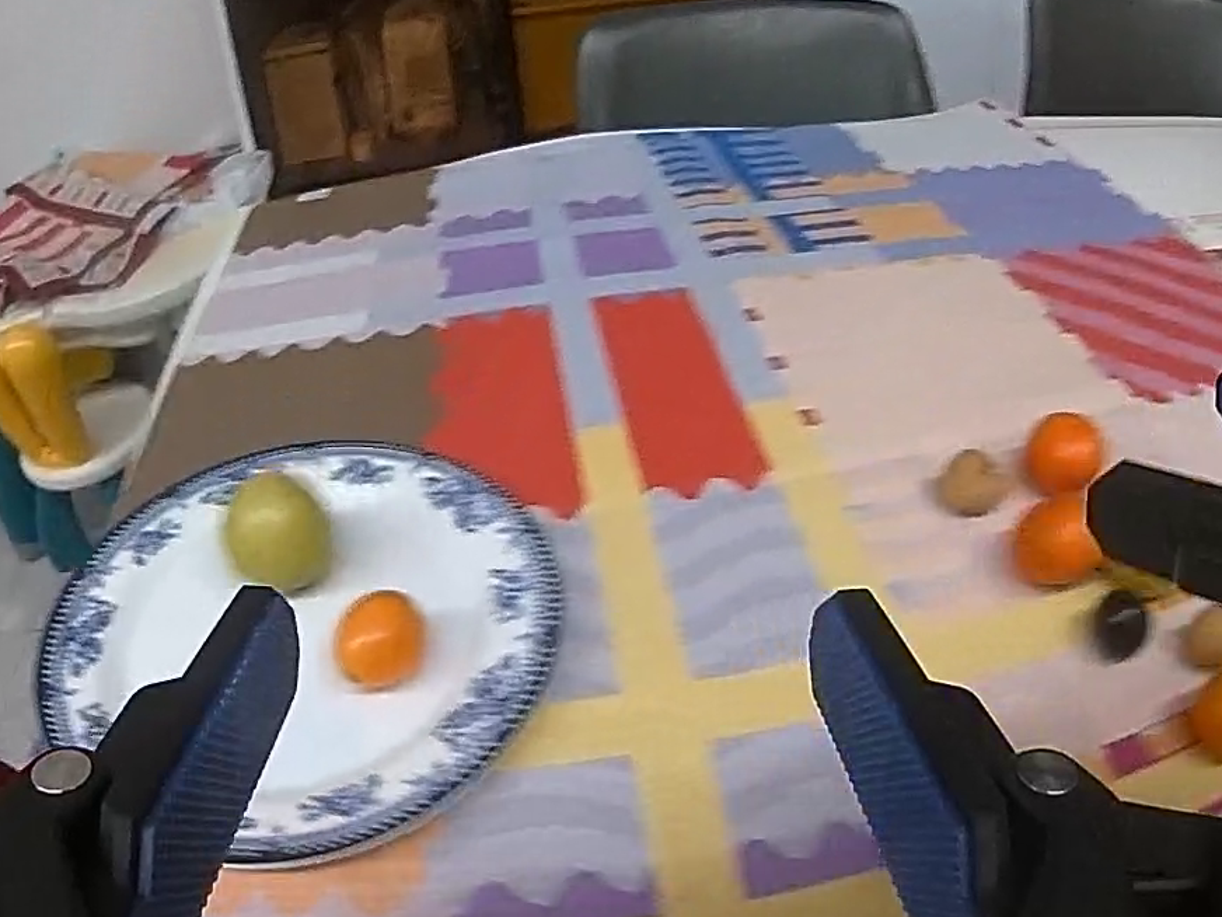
[request] To tow the small orange at column 380, row 635 further from the centre of the photo, which side of it should the rope be tied to, left or right?
[reply] left
[request] Which side should I shove the green round fruit at column 279, row 527 from, left or right, so it slides out of the frame across the more distant side edge?
[reply] left
